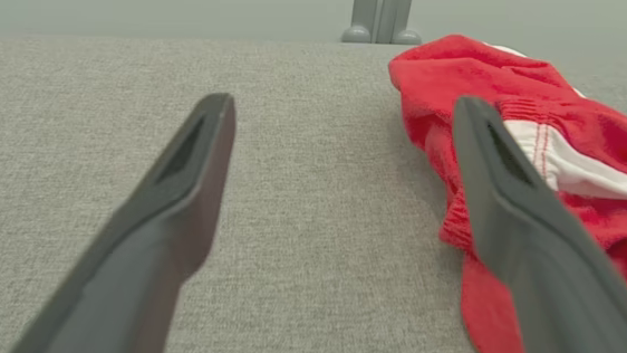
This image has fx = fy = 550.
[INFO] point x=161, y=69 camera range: 35.9 cm
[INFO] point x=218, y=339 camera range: 21.6 cm
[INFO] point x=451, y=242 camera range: 24.9 cm
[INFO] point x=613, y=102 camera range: 37.6 cm
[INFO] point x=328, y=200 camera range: 27.2 cm
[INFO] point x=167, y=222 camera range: 8.0 cm
